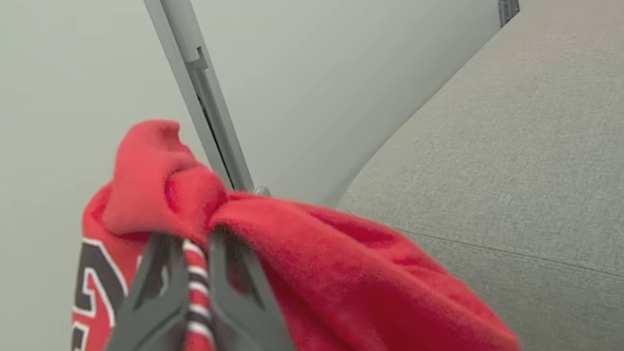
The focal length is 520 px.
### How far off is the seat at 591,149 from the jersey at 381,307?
About 19.3 inches.

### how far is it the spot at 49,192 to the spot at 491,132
It's about 20.0 inches.

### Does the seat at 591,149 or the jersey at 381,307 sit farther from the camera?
The seat.

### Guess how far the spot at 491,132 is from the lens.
Roughly 23.7 inches from the viewpoint.

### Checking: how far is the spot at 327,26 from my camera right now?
The spot at 327,26 sits about 38.7 inches away.

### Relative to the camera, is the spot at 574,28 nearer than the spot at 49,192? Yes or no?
No.

